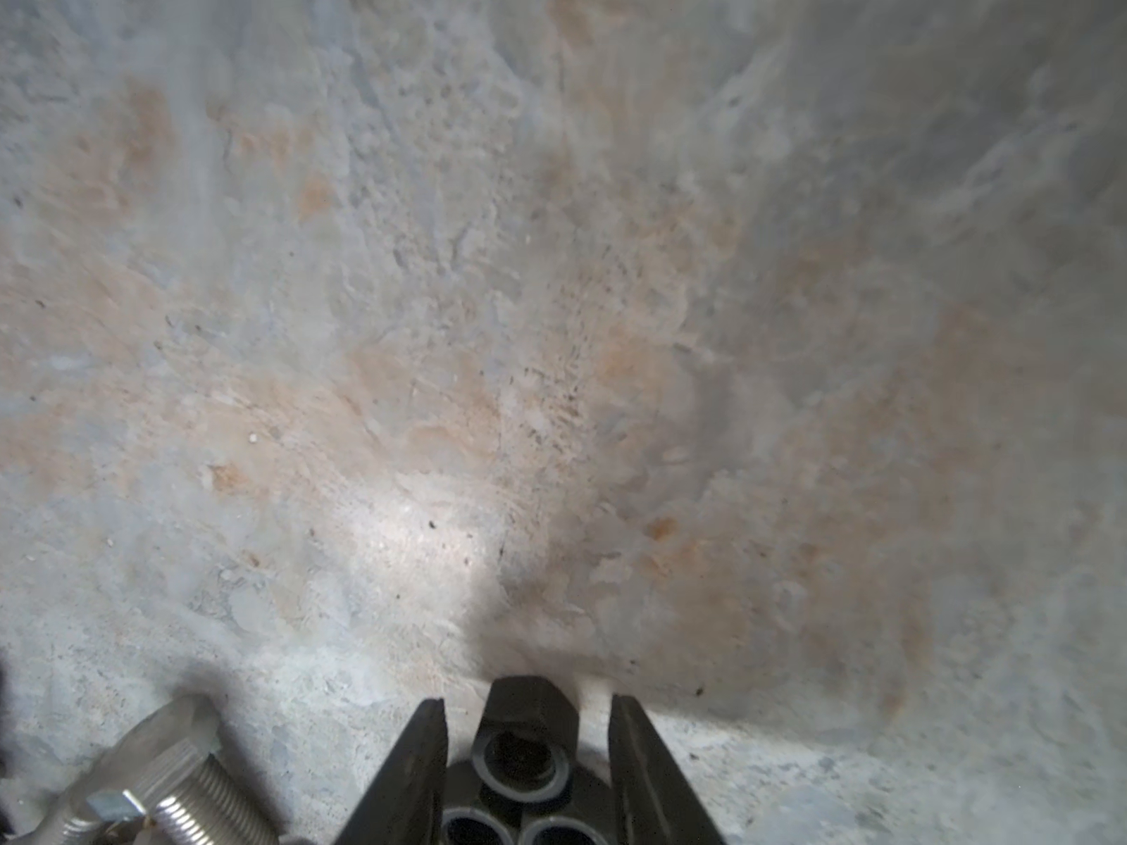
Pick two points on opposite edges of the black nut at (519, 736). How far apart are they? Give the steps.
Actual size: about 2.0 cm
Edge pixels: (479, 724), (575, 753)
Apparent size = sqrt((575 - 479)^2 + (753 - 724)^2) = 100 px
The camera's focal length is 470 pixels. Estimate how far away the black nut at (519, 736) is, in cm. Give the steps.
Depth = focal length * actual size / apparent size = 470 * 2.0 / 100 = 9.4 cm
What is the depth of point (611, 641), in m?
0.099
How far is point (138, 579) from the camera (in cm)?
11.9
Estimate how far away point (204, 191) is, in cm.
8.7
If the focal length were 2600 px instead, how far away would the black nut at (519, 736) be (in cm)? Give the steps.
Depth = focal length * actual size / apparent size = 2600 * 2.0 / 100 = 52.0 cm
